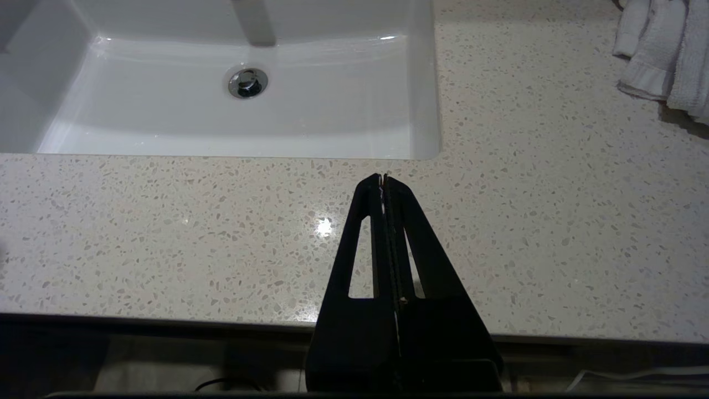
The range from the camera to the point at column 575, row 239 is 21.9 centimetres.
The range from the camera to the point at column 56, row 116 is 45.5 centimetres.
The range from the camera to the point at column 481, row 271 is 21.2 centimetres.
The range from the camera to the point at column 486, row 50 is 30.5 centimetres.
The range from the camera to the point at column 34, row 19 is 43.7 centimetres.
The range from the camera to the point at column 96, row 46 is 51.4 centimetres.
